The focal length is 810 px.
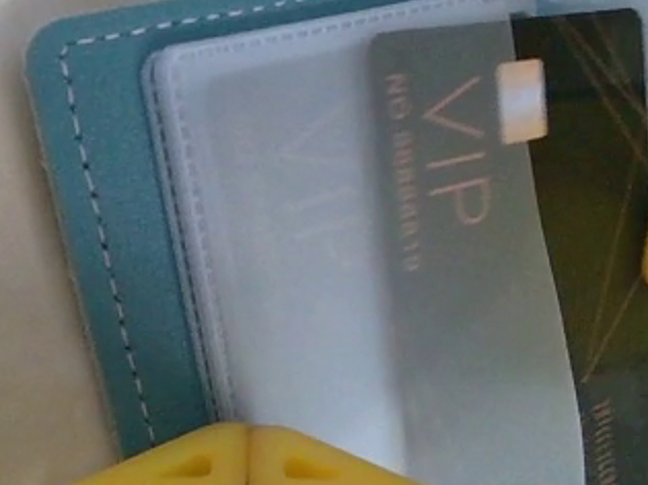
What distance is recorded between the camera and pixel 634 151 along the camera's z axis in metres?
0.128

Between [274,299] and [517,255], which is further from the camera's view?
[517,255]

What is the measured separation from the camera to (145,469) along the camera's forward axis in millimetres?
80

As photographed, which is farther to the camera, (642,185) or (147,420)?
(642,185)

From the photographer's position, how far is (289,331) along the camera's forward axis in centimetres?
9.4

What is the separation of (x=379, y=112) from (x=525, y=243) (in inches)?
1.23

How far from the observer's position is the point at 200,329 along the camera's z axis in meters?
0.090

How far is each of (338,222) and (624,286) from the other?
0.056m

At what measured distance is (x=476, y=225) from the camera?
109 mm

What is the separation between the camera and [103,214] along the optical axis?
0.273 ft

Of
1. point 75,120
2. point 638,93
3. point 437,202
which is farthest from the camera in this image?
point 638,93

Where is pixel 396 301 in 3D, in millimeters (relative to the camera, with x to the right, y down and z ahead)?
(9, 7, 103)

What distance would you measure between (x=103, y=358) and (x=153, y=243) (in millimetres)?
14

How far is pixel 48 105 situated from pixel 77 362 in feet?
0.093

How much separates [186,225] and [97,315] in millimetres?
14

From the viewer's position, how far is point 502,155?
11.1 cm

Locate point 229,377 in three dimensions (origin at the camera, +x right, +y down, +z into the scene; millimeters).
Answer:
(-11, 15, 91)

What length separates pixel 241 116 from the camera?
8.8 centimetres

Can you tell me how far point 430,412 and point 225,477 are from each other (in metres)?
0.037

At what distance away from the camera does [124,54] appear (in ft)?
0.270

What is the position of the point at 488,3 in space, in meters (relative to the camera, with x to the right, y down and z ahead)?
(0.022, -0.032, 0.107)

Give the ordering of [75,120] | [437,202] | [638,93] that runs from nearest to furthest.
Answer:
[75,120] → [437,202] → [638,93]

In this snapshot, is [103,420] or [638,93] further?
[638,93]
